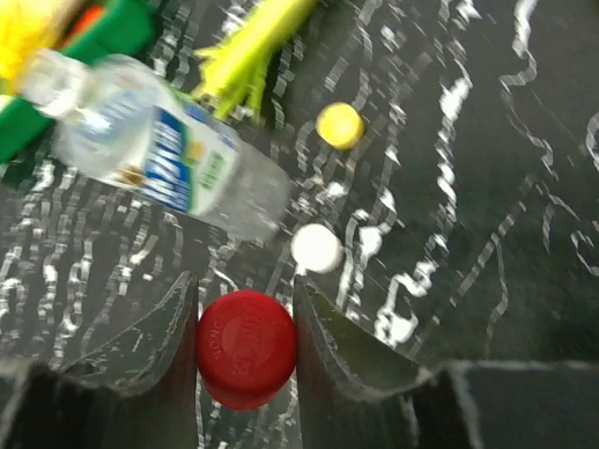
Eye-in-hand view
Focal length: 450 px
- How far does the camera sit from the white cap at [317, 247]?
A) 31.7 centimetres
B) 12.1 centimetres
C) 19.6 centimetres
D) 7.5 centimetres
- A
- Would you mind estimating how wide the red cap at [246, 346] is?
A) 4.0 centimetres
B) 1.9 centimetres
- B
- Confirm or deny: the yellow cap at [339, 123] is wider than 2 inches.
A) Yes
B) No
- B
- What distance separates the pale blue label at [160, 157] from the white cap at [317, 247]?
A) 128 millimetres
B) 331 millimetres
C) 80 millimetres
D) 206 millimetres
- A
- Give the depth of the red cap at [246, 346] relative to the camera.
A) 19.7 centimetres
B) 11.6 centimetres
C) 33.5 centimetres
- B
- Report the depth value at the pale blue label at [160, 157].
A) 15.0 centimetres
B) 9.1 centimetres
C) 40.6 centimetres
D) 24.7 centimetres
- D
